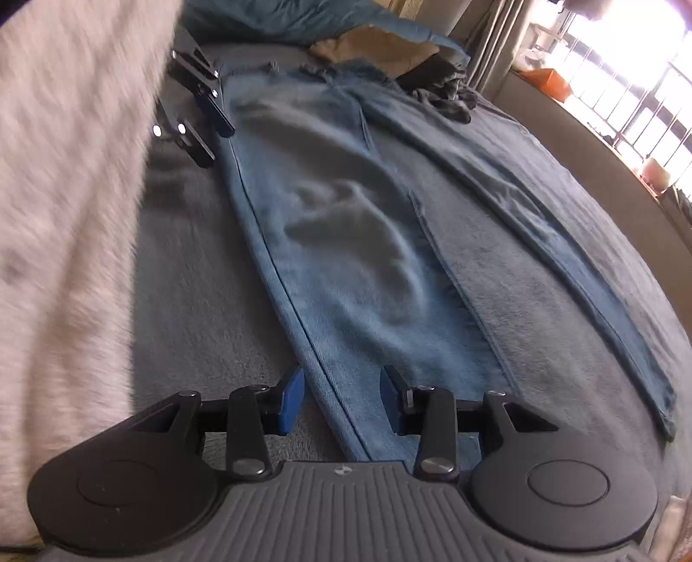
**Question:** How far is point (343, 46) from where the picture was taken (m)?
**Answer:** 0.605 meters.

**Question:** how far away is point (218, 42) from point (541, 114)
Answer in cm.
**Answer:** 151.1 centimeters.

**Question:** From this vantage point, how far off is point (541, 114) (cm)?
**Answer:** 121.8 centimeters.

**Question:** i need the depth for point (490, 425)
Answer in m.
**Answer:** 0.076 meters.

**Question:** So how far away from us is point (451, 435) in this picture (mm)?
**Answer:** 69 millimeters.

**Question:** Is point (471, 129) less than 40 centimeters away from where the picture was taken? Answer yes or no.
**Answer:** No.

